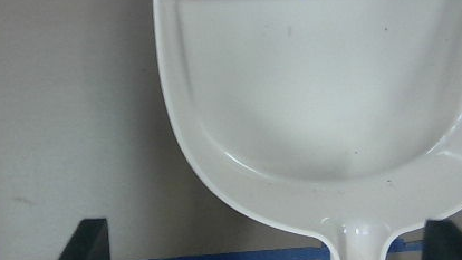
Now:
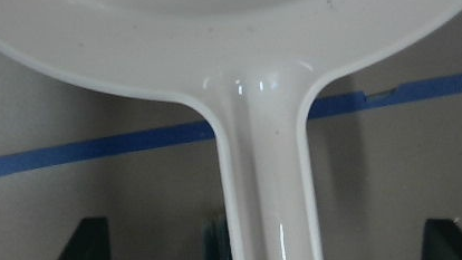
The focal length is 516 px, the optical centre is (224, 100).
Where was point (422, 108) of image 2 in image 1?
hidden
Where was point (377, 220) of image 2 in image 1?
out of view
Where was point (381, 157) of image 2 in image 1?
out of view
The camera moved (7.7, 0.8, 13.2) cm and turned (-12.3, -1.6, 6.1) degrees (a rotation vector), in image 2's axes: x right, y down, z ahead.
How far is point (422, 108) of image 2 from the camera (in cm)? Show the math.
Match in image 1: hidden, so can't triangulate
Estimated depth ~ 24.1 cm
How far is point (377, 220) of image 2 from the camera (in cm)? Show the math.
Match in image 1: out of view, so can't triangulate
Estimated depth ~ 25.6 cm
